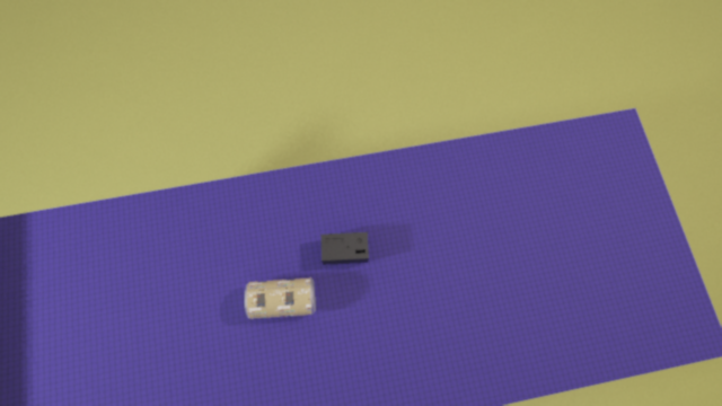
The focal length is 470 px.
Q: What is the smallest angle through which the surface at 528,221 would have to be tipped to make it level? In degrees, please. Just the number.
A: 0
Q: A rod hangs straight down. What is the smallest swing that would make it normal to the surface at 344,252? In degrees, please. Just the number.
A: 1
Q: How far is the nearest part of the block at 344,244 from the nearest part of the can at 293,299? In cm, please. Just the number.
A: 3.6
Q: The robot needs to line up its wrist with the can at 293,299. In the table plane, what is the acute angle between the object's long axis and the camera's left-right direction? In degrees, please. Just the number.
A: 4
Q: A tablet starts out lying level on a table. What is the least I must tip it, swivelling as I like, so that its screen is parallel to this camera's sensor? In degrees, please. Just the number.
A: 16
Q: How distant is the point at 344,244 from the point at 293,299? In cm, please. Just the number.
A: 13.7
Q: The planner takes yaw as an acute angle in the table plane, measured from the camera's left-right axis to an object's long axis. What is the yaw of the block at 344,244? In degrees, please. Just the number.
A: 3
